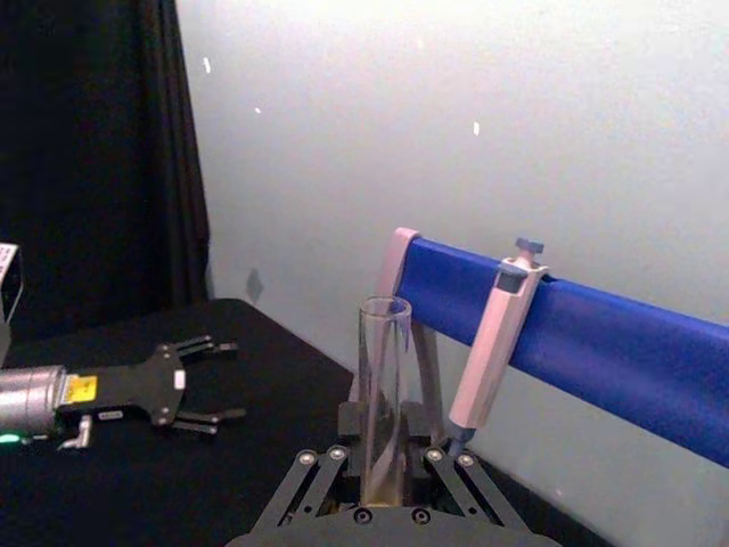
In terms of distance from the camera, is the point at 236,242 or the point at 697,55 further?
the point at 236,242

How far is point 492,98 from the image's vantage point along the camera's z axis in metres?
0.424

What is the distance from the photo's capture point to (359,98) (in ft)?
1.842

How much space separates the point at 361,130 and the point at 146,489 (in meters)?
0.474

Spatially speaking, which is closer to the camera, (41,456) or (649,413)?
(649,413)

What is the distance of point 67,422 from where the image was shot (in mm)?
371

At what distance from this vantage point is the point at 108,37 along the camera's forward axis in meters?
0.842

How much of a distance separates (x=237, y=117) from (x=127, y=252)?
0.398 m

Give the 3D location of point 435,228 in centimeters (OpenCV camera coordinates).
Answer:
(8.4, -5.2, 51.3)

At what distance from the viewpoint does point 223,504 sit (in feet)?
1.451

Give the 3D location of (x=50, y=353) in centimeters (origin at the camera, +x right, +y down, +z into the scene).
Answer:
(-49.2, 12.6, 70.2)

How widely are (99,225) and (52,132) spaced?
187mm

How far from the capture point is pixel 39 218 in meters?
0.835

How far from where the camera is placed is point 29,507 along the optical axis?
1.407ft

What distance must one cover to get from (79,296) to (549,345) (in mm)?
937

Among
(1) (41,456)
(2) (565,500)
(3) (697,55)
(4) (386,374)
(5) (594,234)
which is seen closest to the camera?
(4) (386,374)

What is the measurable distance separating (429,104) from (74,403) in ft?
1.442

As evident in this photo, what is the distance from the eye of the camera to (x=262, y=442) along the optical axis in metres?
0.529

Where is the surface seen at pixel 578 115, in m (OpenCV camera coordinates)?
(0.179, -0.131, 0.370)

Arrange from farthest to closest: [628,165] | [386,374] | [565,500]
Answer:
1. [565,500]
2. [628,165]
3. [386,374]

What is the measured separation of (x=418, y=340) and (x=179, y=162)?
71.4cm

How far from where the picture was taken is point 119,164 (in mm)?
905

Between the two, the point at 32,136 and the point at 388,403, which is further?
the point at 32,136
